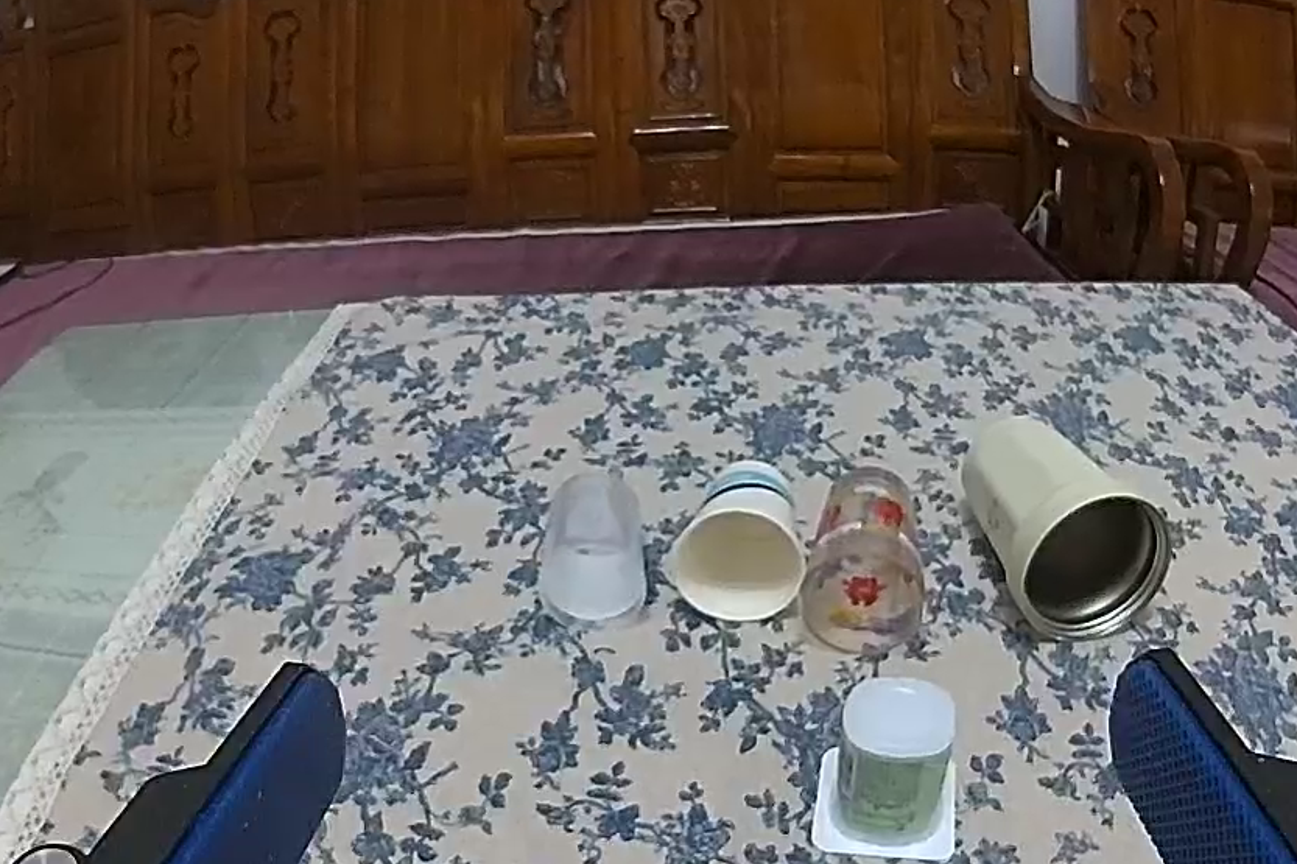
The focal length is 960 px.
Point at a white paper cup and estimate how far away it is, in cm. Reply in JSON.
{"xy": [735, 564], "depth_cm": 51.2}
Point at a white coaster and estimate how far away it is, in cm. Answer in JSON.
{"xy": [830, 838], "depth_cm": 38.7}
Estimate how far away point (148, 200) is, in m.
1.550
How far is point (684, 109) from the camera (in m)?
1.539
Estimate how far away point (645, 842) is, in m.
0.385
